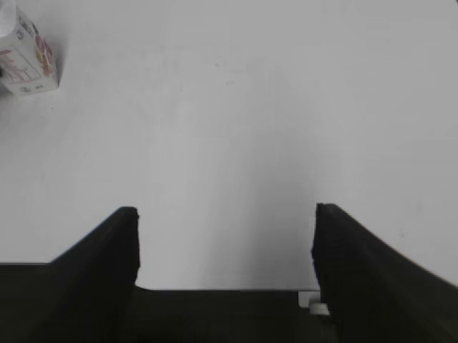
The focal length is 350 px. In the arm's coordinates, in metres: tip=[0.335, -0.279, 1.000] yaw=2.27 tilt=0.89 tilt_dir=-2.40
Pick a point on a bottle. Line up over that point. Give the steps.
Bottle: pixel (25, 54)
Going straight down, the gripper lands at: (234, 297)
Offset right in the image ≈ -0.213 m
Offset up in the image ≈ 0.234 m
Image right, in the arm's axes = (cos(yaw), sin(yaw)) = (cos(2.27), sin(2.27)) = (-0.644, 0.765)
Image up, in the arm's axes = (-sin(yaw), cos(yaw)) = (-0.765, -0.644)
Move = offset right × image right + offset up × image up = -0.213 × (-0.644, 0.765) + 0.234 × (-0.765, -0.644) = (-0.042, -0.314) m
Goal = tip + move = (0.335, -0.279) + (-0.042, -0.314) = (0.293, -0.593) m
Distance to move = √((-0.042)² + (-0.314)²) = 0.317 m
Lined up before the move (within 0.02 m)? 0.317 ≥ 0.02, so no
